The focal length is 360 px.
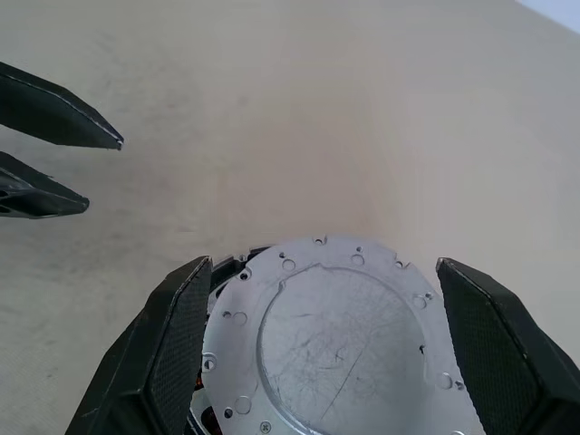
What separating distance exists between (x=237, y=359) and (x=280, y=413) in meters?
0.02

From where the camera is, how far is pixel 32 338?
14.4 cm

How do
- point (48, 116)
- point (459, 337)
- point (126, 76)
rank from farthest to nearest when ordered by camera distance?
point (126, 76)
point (48, 116)
point (459, 337)

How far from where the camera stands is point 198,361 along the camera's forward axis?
0.08 meters

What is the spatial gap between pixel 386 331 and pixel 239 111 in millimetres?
204

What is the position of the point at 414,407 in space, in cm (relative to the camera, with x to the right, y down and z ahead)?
(3.5, 5.2, 9.6)

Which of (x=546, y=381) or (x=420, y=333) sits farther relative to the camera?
(x=420, y=333)

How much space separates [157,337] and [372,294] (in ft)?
0.19

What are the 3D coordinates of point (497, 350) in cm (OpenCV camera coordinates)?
(4.3, 2.8, 7.2)

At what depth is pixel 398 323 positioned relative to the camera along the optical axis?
97 millimetres

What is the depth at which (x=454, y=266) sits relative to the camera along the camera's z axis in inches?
3.70

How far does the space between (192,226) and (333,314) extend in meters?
0.11

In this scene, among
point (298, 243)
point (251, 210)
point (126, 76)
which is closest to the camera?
point (298, 243)

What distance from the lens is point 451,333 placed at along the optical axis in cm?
9.1

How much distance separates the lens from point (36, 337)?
0.474 ft

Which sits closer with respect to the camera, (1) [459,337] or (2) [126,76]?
(1) [459,337]

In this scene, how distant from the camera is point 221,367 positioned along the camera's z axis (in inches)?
3.76

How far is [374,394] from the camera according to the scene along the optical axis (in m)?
0.09

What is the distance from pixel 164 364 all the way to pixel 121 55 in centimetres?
29.2

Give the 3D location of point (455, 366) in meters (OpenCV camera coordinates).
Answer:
(0.046, 0.042, 0.097)

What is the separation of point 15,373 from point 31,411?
0.057ft

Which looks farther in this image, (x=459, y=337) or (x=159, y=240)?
(x=159, y=240)

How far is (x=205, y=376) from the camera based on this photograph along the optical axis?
96 mm
